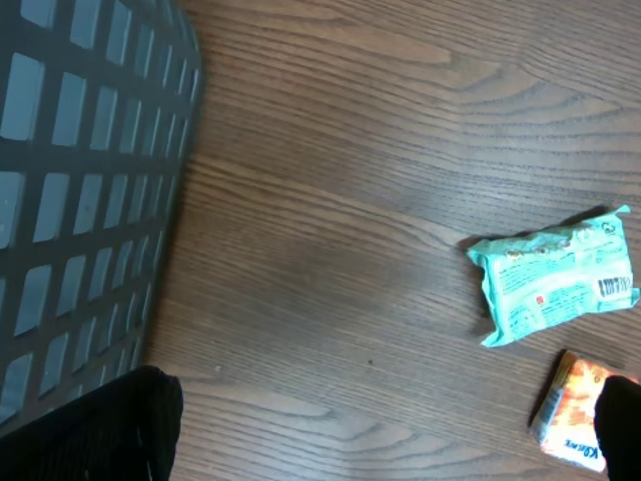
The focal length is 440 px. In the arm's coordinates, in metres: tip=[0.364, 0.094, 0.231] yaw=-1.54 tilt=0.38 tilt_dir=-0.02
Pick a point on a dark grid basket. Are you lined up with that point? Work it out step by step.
Dark grid basket: at (79, 80)
Where the gripper would land: (379, 257)
Error right in the image: about -0.111 m
Error up in the image: about 0.084 m
Image right, in the arm's axes = (cos(yaw), sin(yaw)) = (cos(-1.54), sin(-1.54)) = (0.031, -1.000)
Image up, in the arm's axes = (-sin(yaw), cos(yaw)) = (1.000, 0.031)
Move = error right * image right + error up * image up = -0.111 * (0.031, -1.000) + 0.084 * (1.000, 0.031) = (0.081, 0.114) m
Target = tip + move = (0.364, 0.094) + (0.081, 0.114) = (0.445, 0.208) m
Distance to move = sqrt(0.081^2 + 0.114^2) = 0.140 m
Lined up (within 0.02 m)? 0.140 >= 0.02, so no
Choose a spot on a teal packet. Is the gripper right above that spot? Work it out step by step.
Teal packet: at (558, 271)
Where the gripper would land: (379, 257)
Error right in the image: about 0.126 m
Error up in the image: about -0.006 m
Image right, in the arm's axes = (cos(yaw), sin(yaw)) = (cos(-1.54), sin(-1.54)) = (0.031, -1.000)
Image up, in the arm's axes = (-sin(yaw), cos(yaw)) = (1.000, 0.031)
Move = error right * image right + error up * image up = 0.126 * (0.031, -1.000) + (-0.006) * (1.000, 0.031) = (-0.002, -0.126) m
Target = tip + move = (0.364, 0.094) + (-0.002, -0.126) = (0.362, -0.032) m
Distance to move = sqrt((-0.002)^2 + (-0.126)^2) = 0.126 m
Lined up (within 0.02 m)? 0.126 >= 0.02, so no
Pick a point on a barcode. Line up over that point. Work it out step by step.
Barcode: at (613, 286)
Where the gripper would land: (379, 257)
Error right in the image: about 0.169 m
Error up in the image: about -0.017 m
Image right, in the arm's axes = (cos(yaw), sin(yaw)) = (cos(-1.54), sin(-1.54)) = (0.031, -1.000)
Image up, in the arm's axes = (-sin(yaw), cos(yaw)) = (1.000, 0.031)
Move = error right * image right + error up * image up = 0.169 * (0.031, -1.000) + (-0.017) * (1.000, 0.031) = (-0.012, -0.170) m
Target = tip + move = (0.364, 0.094) + (-0.012, -0.170) = (0.352, -0.076) m
Distance to move = sqrt((-0.012)^2 + (-0.170)^2) = 0.170 m
Lined up already (within 0.02 m)? 0.170 >= 0.02, so no
